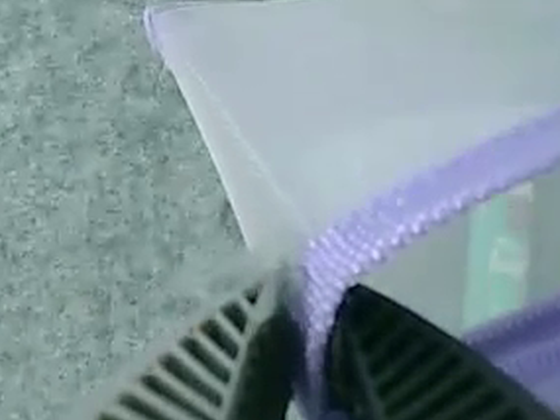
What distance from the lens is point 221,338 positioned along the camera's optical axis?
0.11 meters

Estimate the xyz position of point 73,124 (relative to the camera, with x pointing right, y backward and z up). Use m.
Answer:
(-0.073, -0.324, 0.031)

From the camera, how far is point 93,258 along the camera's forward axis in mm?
308

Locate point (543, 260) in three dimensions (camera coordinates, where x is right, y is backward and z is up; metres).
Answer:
(0.084, -0.278, -0.016)

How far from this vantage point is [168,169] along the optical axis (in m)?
0.31

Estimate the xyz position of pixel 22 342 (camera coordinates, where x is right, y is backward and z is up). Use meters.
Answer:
(-0.083, -0.303, -0.043)

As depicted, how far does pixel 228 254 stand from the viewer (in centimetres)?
30.0

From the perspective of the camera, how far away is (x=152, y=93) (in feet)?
1.06

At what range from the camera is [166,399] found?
103 millimetres

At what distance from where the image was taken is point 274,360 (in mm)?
116

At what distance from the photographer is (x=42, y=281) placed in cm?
30.9

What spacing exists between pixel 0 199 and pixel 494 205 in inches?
6.70

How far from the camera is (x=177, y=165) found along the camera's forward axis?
312 millimetres
